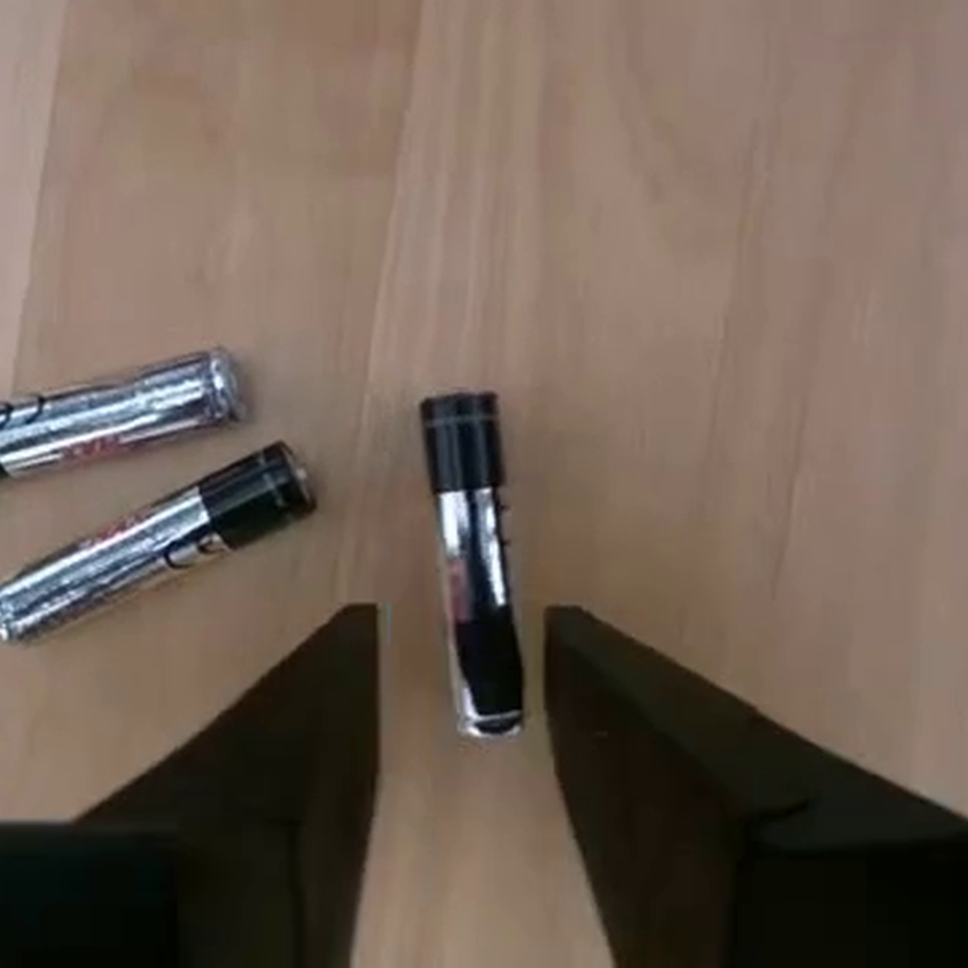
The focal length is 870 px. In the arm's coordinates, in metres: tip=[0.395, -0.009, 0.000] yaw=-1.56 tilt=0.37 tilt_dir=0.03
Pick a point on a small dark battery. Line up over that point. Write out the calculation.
Small dark battery: at (461, 415)
Where the gripper would land: (480, 644)
Error right in the picture ≈ -0.003 m
Error up in the picture ≈ 0.029 m
Picture right, in the arm's axes = (cos(yaw), sin(yaw)) = (cos(-1.56), sin(-1.56)) = (0.011, -1.000)
Picture up, in the arm's axes = (-sin(yaw), cos(yaw)) = (1.000, 0.011)
Move = error right × picture right + error up × picture up = -0.003 × (0.011, -1.000) + 0.029 × (1.000, 0.011) = (0.029, 0.003) m
New position = tip + move = (0.395, -0.009) + (0.029, 0.003) = (0.424, -0.006) m
Length of the move = √(0.029² + 0.003²) = 0.029 m
Lined up before the move (within 0.02 m)? 0.029 ≥ 0.02, so no
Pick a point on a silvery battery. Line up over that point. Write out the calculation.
Silvery battery: at (251, 496)
Where the gripper would land: (480, 644)
Error right in the picture ≈ -0.029 m
Error up in the picture ≈ 0.019 m
Picture right, in the arm's axes = (cos(yaw), sin(yaw)) = (cos(-1.56), sin(-1.56)) = (0.011, -1.000)
Picture up, in the arm's axes = (-sin(yaw), cos(yaw)) = (1.000, 0.011)
Move = error right × picture right + error up × picture up = -0.029 × (0.011, -1.000) + 0.019 × (1.000, 0.011) = (0.019, 0.029) m
New position = tip + move = (0.395, -0.009) + (0.019, 0.029) = (0.414, 0.020) m
Length of the move = √(0.019² + 0.029²) = 0.035 m
Lined up before the move (within 0.02 m)? 0.035 ≥ 0.02, so no
